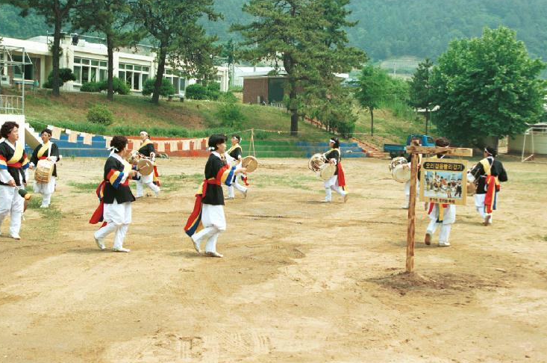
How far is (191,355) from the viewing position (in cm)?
618

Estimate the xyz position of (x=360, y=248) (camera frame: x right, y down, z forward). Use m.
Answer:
(1.56, 1.19, 11.96)

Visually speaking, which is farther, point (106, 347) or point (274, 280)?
point (274, 280)

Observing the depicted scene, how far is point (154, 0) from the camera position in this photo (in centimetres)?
4683

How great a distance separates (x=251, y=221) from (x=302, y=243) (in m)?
2.86

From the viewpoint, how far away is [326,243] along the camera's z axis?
486 inches

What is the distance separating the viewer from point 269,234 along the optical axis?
13157mm

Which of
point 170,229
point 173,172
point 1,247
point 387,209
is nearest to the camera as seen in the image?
point 1,247

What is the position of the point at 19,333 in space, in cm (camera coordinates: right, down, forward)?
(-254, 152, 664)

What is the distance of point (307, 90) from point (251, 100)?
75.8 ft

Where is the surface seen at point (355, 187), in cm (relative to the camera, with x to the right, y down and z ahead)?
(293, 23, 2394)

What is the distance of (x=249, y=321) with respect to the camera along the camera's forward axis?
7279mm

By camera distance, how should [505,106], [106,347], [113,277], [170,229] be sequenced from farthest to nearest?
1. [505,106]
2. [170,229]
3. [113,277]
4. [106,347]

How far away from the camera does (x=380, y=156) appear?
4860 centimetres

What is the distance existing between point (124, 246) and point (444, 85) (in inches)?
1712

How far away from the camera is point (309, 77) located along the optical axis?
1882 inches

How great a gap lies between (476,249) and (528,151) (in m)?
41.6

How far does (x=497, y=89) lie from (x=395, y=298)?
137 feet

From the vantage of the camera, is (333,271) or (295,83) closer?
(333,271)

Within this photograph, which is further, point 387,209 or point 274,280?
point 387,209

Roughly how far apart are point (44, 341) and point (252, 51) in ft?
139

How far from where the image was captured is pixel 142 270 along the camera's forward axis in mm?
9580

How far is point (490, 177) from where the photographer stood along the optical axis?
15.5 meters
